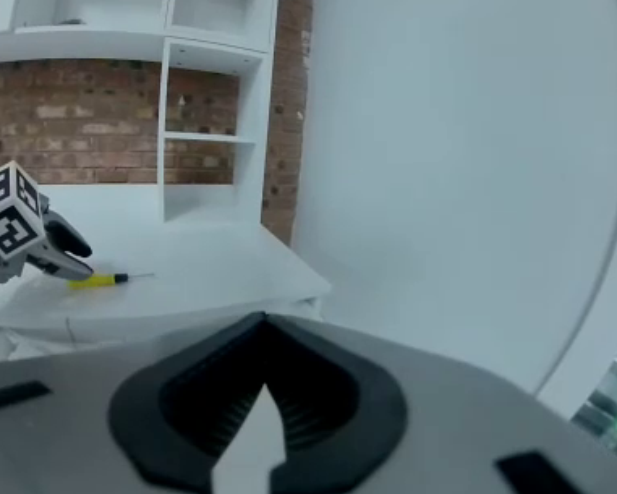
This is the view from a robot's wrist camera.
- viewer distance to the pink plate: not in frame
- screwdriver (x, y): <101, 281>
- closer to viewer the surface at <421, 329> vs the surface at <314, 217>: the surface at <421, 329>
